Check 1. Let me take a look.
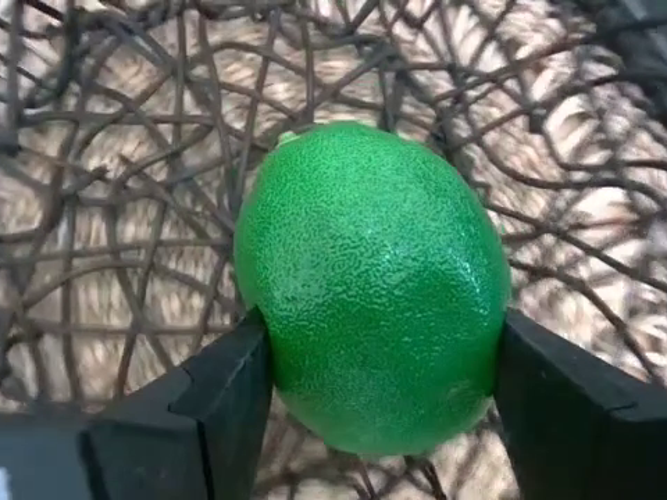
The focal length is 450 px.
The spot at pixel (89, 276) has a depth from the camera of 16.7 centimeters.
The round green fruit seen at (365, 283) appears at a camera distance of 8.9 centimeters.
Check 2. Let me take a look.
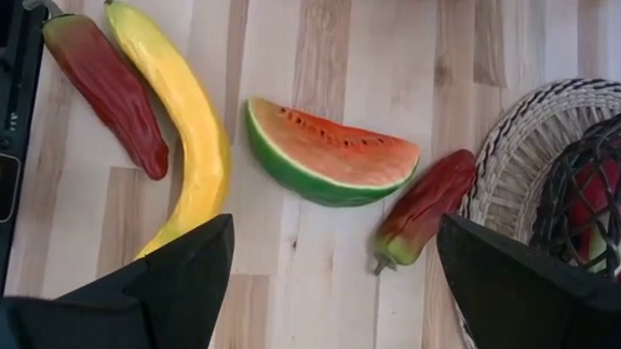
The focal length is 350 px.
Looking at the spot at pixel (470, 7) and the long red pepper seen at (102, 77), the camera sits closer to the long red pepper seen at (102, 77).
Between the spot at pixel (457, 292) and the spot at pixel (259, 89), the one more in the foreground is the spot at pixel (457, 292).
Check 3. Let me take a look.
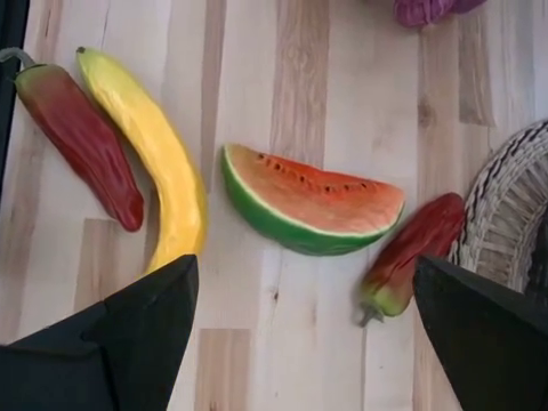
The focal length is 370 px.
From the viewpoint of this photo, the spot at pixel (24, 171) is 25.8 centimeters away.
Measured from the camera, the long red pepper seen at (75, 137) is 24.4 centimeters away.
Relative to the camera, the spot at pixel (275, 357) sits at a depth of 27.9 centimeters.
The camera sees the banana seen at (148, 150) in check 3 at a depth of 24.7 centimeters.
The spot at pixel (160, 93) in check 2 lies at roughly 24.0 centimeters from the camera.
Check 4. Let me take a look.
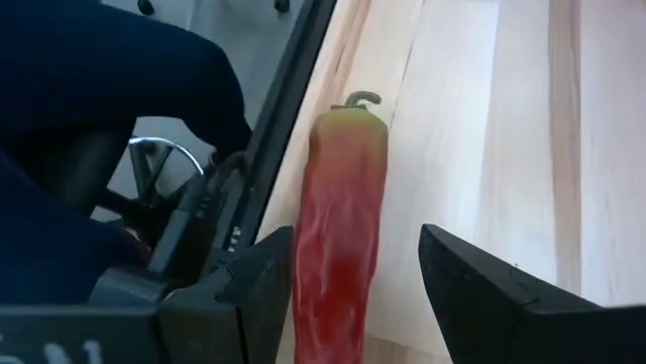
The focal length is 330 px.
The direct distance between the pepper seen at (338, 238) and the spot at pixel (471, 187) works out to 7.2 centimeters.
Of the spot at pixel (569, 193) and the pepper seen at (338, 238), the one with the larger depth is the spot at pixel (569, 193).
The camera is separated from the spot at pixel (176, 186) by 112.5 centimeters.
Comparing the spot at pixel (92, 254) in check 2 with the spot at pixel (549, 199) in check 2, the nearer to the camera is the spot at pixel (92, 254) in check 2.
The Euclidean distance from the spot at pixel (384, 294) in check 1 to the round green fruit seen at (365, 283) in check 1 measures 0.4 centimeters.
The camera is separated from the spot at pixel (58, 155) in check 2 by 24.6 centimeters.
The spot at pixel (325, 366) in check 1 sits 9.2 centimeters from the camera.
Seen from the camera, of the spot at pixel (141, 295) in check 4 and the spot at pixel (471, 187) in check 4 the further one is the spot at pixel (471, 187) in check 4.
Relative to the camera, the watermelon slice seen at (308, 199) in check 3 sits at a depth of 26.9 centimeters.
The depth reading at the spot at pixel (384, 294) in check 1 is 8.9 centimeters.
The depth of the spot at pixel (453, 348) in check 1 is 9.0 centimeters.
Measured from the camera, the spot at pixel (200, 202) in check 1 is 17.8 centimeters away.
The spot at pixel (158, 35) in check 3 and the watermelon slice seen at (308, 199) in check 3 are 17.7 centimeters apart.
